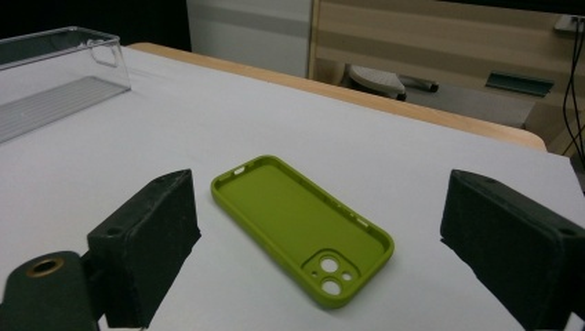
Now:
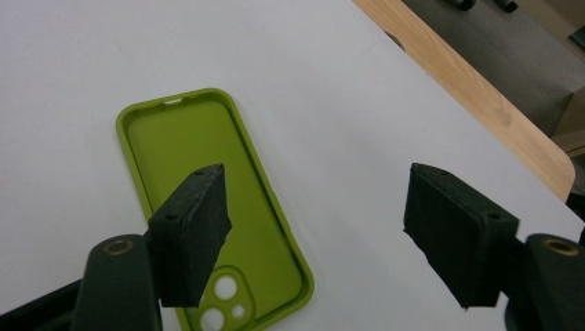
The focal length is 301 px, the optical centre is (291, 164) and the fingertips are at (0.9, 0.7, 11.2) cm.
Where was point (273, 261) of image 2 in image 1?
[355, 238]
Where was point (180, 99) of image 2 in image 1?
[243, 168]
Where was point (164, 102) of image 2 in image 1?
[234, 172]
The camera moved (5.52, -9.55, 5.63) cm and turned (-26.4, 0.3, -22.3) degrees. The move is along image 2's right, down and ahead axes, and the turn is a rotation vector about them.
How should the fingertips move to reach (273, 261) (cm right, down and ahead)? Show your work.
Match in image 1: (355, 238)
Lens distortion: small
With the camera's turn undone = (355, 238) rotated by (26.4, -0.3, 22.3) degrees = (347, 119)
Shift in y = 119 − 261 = -142 px
Pixels from centre = 119 − 164 = -45 px
Depth = (focal length × move down − pixels from centre × move ahead) / shift = (301 × (-9.55) − (-45) × 5.63) / (-142) = (-2874.55 − (-253.35)) / (-142) = -2621.2 / (-142) = 18.5 cm
Right of the camera = (x − centre x) × depth / focal length = (273 − 291) × 18.5 / 301 = -1.1 cm
Down from the camera = (y − centre y) × depth / focal length = (261 − 164) × 18.5 / 301 = 6.0 cm
From the fingertips = (right, down, depth) − fingertips = (-1.1, 6.0, 18.5) − (0.9, 0.7, 11.2) = (-2.0, 5.3, 7.3) cm
Between the fingers? no
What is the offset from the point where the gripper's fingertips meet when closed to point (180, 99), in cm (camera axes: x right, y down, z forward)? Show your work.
Match in image 1: (243, 168)
Lens distortion: small
With the camera's turn undone = (243, 168) rotated by (26.4, -0.3, 22.3) degrees = (267, 1)
Shift in y = 1 − 99 = -98 px
Pixels from centre = 1 − 164 = -163 px
Depth = (focal length × move down − pixels from centre × move ahead) / shift = (301 × (-9.55) − (-163) × 5.63) / (-98) = (-2874.55 − (-917.69)) / (-98) = -1956.86 / (-98) = 20.0 cm
Right of the camera = (x − centre x) × depth / focal length = (180 − 291) × 20.0 / 301 = -7.4 cm
Down from the camera = (y − centre y) × depth / focal length = (99 − 164) × 20.0 / 301 = -4.3 cm
From the fingertips = (right, down, depth) − fingertips = (-7.4, -4.3, 20.0) − (0.9, 0.7, 11.2) = (-8.3, -5.0, 8.8) cm
Between the fingers? no
